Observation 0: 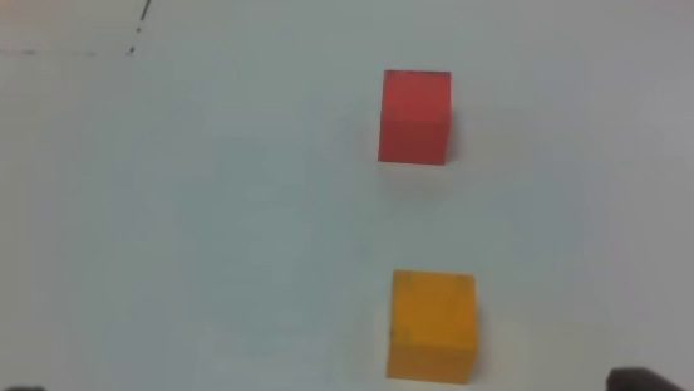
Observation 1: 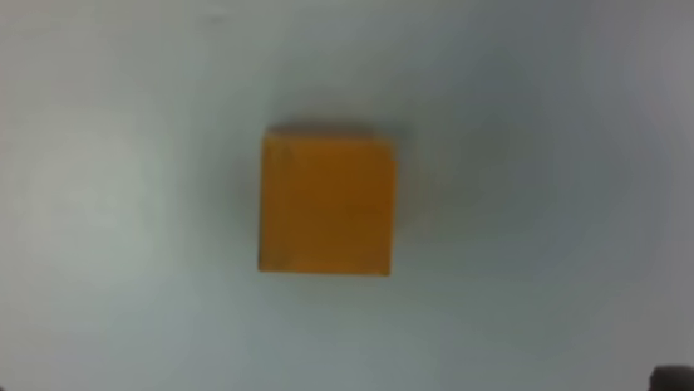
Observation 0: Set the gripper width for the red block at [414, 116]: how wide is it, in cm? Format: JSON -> {"result_cm": 4.0}
